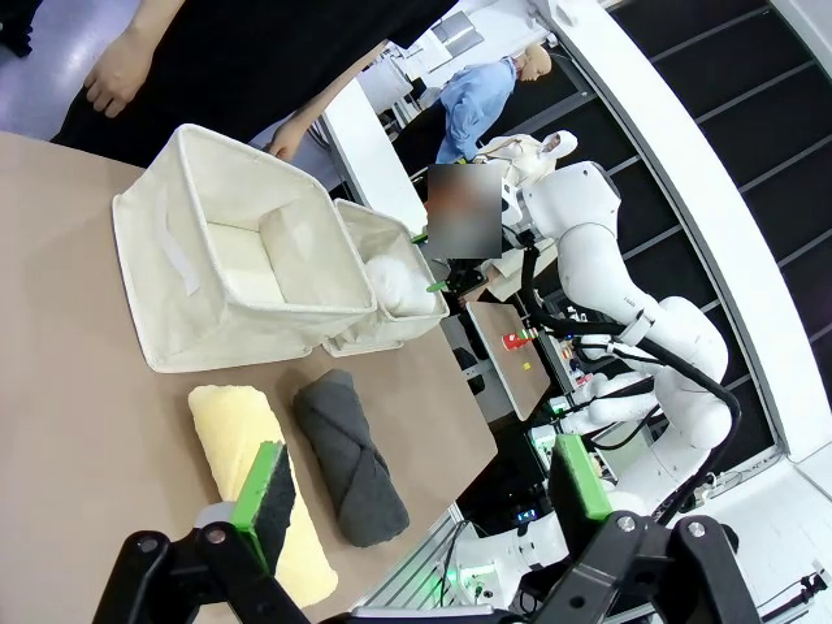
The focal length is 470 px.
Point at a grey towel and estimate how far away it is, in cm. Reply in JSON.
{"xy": [352, 456], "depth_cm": 52.4}
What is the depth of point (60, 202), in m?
0.373
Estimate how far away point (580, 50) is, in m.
3.757
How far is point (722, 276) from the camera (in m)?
3.544
